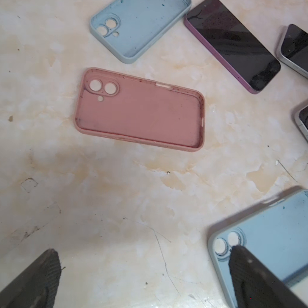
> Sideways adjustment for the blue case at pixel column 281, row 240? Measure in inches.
Right 6.1 inches
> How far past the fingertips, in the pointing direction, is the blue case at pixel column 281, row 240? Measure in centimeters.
Approx. 9.3 centimeters
